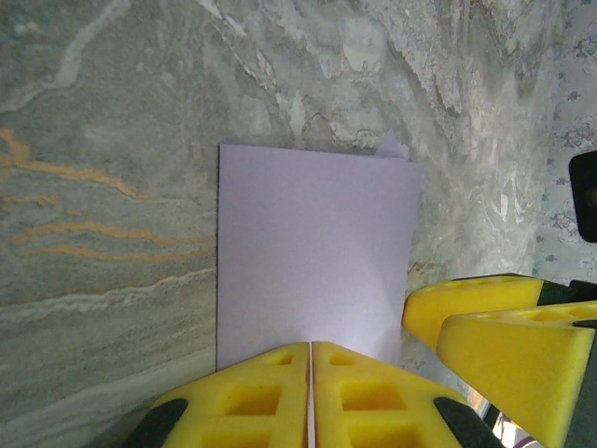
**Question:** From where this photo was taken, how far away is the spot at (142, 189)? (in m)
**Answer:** 0.061 meters.

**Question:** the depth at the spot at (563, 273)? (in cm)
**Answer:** 53.8 centimeters.

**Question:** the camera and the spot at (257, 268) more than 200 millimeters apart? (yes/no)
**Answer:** No.

